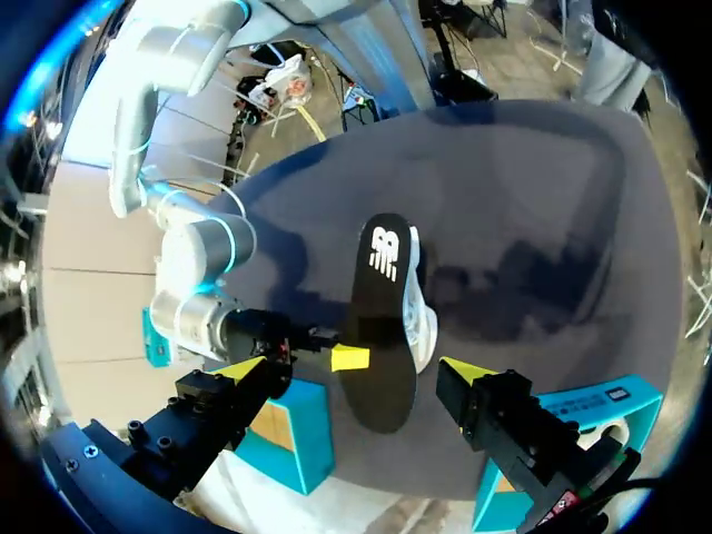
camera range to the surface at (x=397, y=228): 26 centimetres
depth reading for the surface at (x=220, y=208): 79 centimetres
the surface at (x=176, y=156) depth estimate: 149 centimetres
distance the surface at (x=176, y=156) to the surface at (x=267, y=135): 91 centimetres
